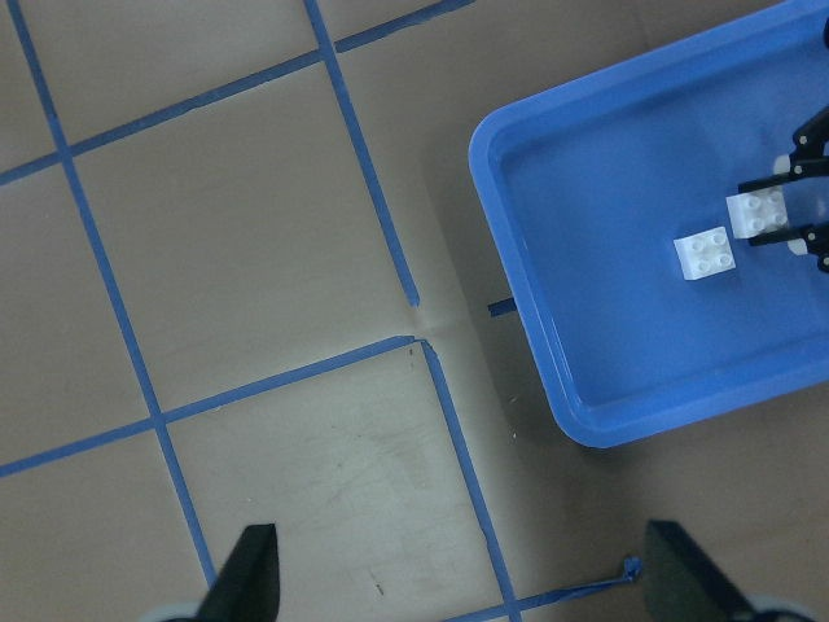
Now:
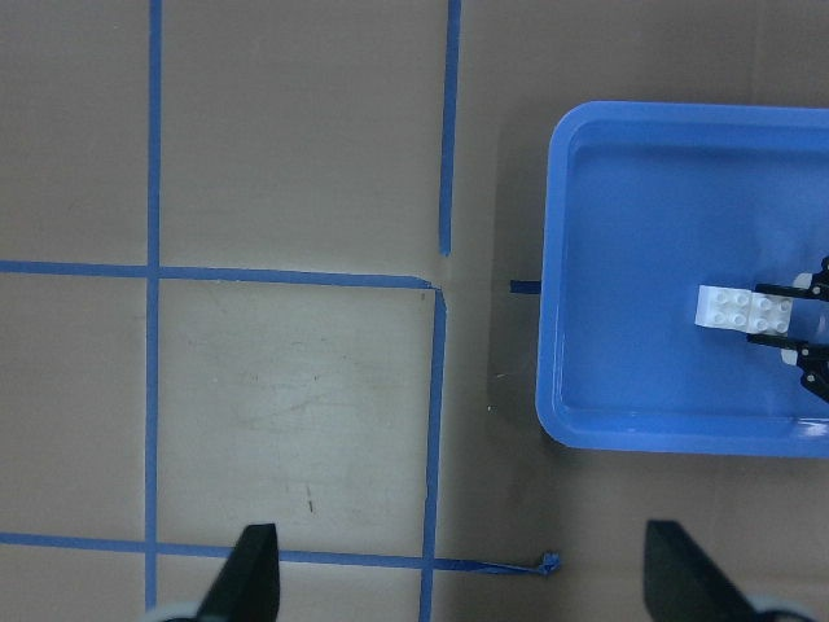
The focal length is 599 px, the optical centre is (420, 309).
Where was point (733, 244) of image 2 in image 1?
[690, 189]
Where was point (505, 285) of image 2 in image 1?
[484, 312]
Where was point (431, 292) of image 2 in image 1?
[417, 344]
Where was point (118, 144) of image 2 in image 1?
[87, 316]
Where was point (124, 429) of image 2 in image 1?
[184, 575]
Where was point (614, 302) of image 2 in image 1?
[595, 289]
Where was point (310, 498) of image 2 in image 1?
[377, 582]
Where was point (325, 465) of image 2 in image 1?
[380, 545]
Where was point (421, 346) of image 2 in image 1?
[427, 399]
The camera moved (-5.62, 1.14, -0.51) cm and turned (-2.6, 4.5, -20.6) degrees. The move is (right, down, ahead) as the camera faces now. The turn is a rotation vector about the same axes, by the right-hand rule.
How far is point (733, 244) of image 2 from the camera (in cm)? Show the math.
Match in image 1: (690, 189)
Lens distortion: small
Without the rotation = (690, 189) rotated by (2.6, -4.5, 20.6) degrees = (666, 258)
Shift in x = 666 - 733 = -67 px
Pixels from centre = 666 - 420 = 246 px
Depth = (focal length * move right - pixels from centre * move ahead) / shift = (599 * (-5.62) - 246 * (-0.51)) / (-67) = (-3366.38 - (-125.46)) / (-67) = -3240.92 / (-67) = 48.4 cm
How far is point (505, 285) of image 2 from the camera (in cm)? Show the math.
Match in image 1: (484, 312)
Lens distortion: small
Without the rotation = (484, 312) rotated by (2.6, -4.5, 20.6) degrees = (437, 299)
Shift in x = 437 - 505 = -68 px
Pixels from centre = 437 - 420 = 17 px
Depth = (focal length * move right - pixels from centre * move ahead) / shift = (599 * (-5.62) - 17 * (-0.51)) / (-68) = (-3366.38 - (-8.67)) / (-68) = -3357.71 / (-68) = 49.4 cm
